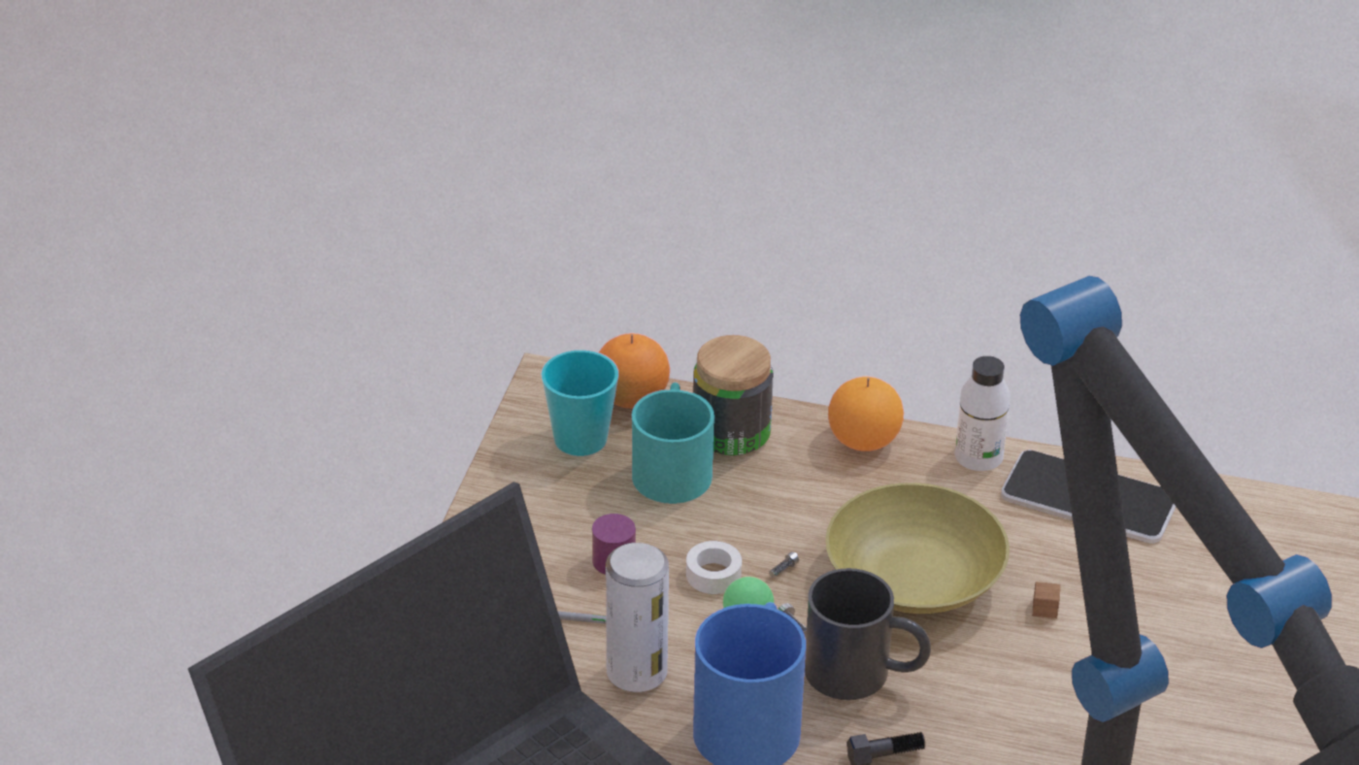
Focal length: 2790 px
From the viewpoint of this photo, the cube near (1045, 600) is 2.47 meters away.
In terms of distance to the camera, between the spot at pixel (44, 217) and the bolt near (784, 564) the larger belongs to the spot at pixel (44, 217).
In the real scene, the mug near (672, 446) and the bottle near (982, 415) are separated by 0.29 meters, point to point.
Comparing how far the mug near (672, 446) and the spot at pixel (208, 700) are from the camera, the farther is the mug near (672, 446).
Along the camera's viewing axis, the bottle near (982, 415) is 2.60 meters out.
